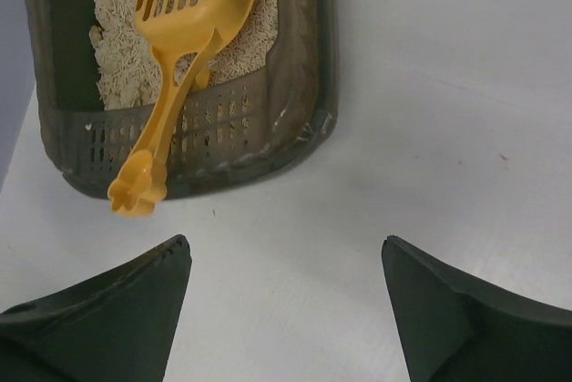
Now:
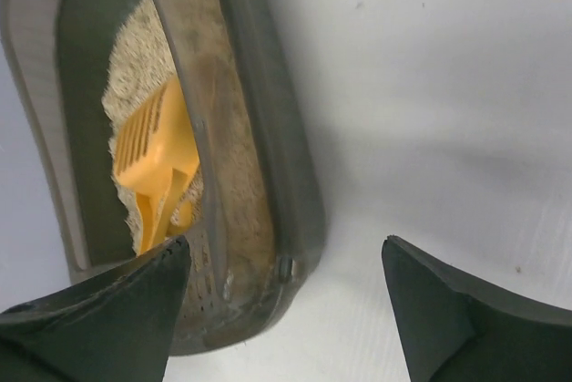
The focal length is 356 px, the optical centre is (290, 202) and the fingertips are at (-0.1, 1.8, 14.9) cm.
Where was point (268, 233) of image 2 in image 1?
[315, 91]
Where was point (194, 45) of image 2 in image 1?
out of view
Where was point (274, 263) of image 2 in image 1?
[313, 115]
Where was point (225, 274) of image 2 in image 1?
[280, 109]
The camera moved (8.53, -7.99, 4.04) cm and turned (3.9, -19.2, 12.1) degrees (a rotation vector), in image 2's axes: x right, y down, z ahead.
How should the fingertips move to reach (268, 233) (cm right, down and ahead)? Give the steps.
Same point in image 1: (315, 91)
Lens distortion: small
Corrected for the turn = (315, 91) rotated by (-3.9, 19.2, -12.1) degrees = (416, 94)
Parallax in x = 416 − 268 = 148 px
Pixels from centre = 416 − 290 = 126 px
Depth = (focal length × move right − pixels from centre × move ahead) ÷ parallax = (356 × 8.53 − 126 × 4.04) ÷ 148 = (3036.68 − 509.04) ÷ 148 = 2527.64 ÷ 148 = 17.1 cm
Right of the camera = (x − centre x) × depth ÷ focal length = (268 − 290) × 17.1 ÷ 356 = -1.1 cm
Down from the camera = (y − centre y) × depth ÷ focal length = (233 − 202) × 17.1 ÷ 356 = 1.5 cm
Offset = (right, down, depth) − fingertips = (-1.1, 1.5, 17.1) − (-0.1, 1.8, 14.9) = (-1.0, -0.3, 2.2) cm
If I closed now, would that point be between the fingertips? no
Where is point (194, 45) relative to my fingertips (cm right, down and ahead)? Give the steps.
Same point in image 1: out of view, so can't triangulate
Depth ≈ 17.9 cm
Right of the camera = (x − centre x) × depth ÷ focal length = (194 − 290) × 17.9 ÷ 356 = -4.8 cm
Down from the camera = (y − centre y) × depth ÷ focal length = (45 − 202) × 17.9 ÷ 356 = -7.9 cm
Offset = (right, down, depth) − fingertips = (-4.8, -7.9, 17.9) − (-0.1, 1.8, 14.9) = (-4.7, -9.7, 3.0) cm
If I closed now, would that point be between the fingertips? no
